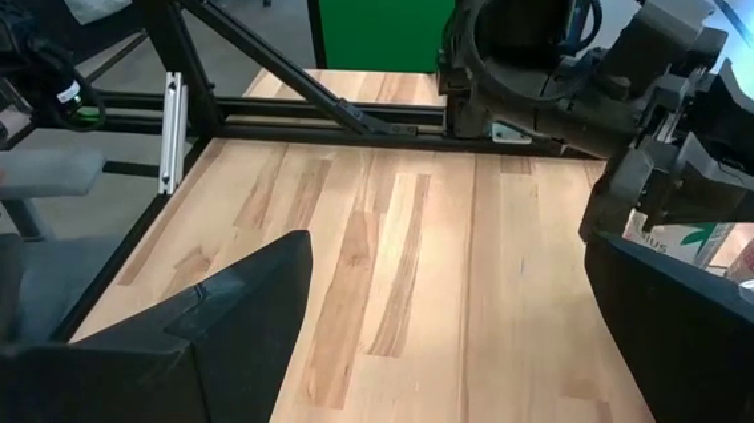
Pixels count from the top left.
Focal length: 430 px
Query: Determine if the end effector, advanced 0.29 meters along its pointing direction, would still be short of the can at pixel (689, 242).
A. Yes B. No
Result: B
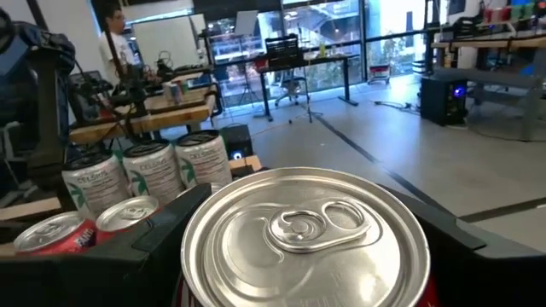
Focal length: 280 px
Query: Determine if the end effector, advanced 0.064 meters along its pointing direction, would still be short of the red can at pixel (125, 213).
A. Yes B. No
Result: A
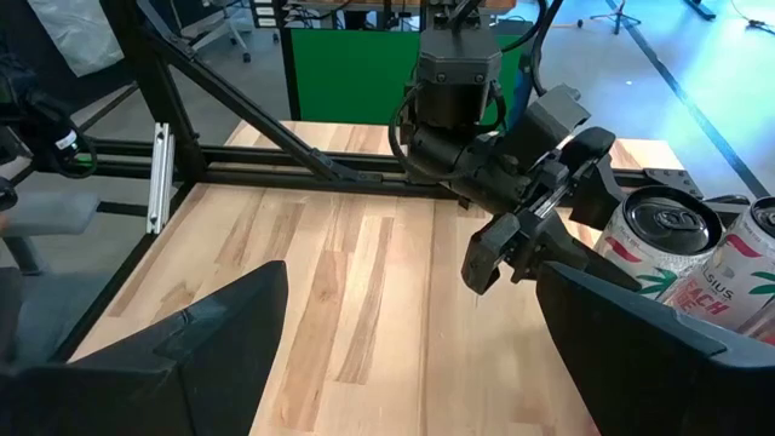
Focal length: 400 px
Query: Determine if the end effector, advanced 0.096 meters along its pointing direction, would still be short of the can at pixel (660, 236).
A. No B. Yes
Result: B
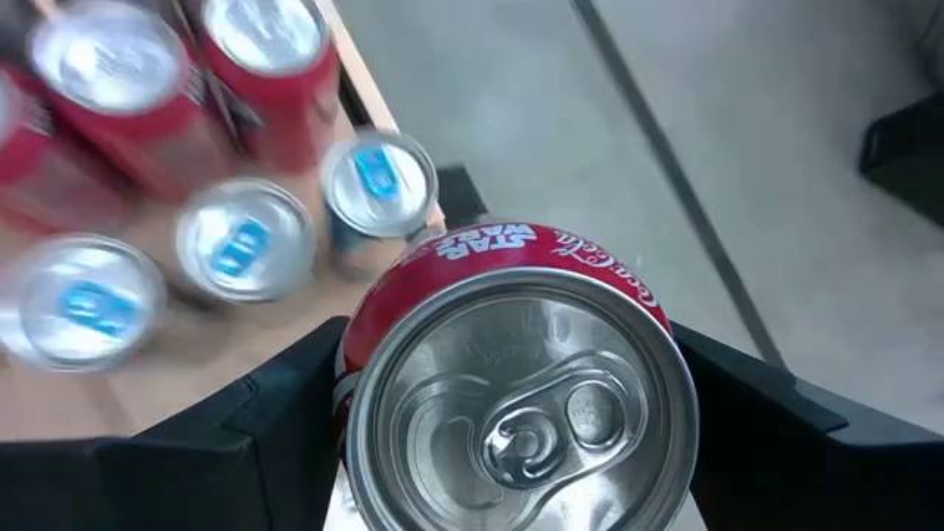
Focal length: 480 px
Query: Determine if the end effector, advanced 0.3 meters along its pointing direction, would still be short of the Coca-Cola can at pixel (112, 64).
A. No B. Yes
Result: A
